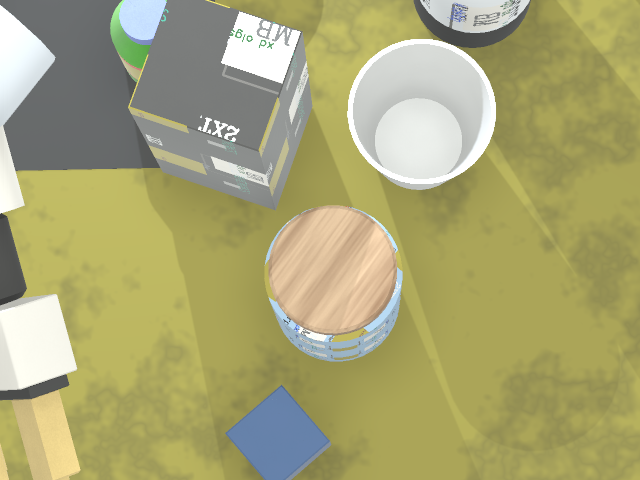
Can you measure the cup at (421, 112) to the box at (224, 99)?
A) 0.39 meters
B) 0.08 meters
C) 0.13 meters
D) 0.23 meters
D
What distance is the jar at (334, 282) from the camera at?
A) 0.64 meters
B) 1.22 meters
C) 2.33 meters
B
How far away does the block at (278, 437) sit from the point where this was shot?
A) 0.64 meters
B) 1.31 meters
B
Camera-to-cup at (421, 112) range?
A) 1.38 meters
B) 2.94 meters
A
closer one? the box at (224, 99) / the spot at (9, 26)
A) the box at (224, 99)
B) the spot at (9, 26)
B
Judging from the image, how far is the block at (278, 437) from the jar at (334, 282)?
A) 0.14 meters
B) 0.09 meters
A
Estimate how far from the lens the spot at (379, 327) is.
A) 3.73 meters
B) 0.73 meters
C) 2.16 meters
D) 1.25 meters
D
